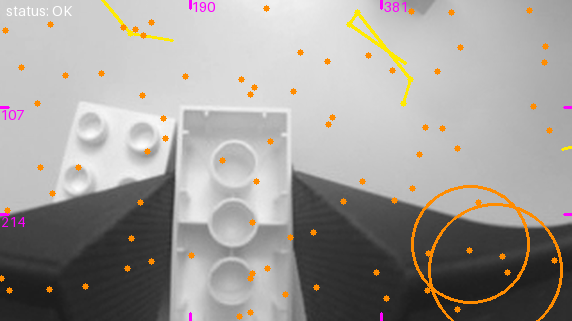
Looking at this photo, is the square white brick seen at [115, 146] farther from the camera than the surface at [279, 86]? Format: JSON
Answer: {"result": false}
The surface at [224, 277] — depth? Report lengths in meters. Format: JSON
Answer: {"result_m": 0.105}
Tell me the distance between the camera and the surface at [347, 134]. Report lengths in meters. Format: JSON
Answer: {"result_m": 0.138}
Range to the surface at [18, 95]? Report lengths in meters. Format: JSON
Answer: {"result_m": 0.125}
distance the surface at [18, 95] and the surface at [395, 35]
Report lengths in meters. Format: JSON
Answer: {"result_m": 0.145}
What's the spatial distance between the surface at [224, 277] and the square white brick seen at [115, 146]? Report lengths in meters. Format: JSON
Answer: {"result_m": 0.048}
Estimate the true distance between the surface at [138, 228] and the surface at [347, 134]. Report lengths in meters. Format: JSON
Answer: {"result_m": 0.083}
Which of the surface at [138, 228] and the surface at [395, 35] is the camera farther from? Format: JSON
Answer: {"result": "surface at [395, 35]"}
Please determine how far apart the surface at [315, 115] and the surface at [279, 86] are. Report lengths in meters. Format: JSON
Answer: {"result_m": 0.016}
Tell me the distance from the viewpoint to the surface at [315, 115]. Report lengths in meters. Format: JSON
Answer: {"result_m": 0.138}
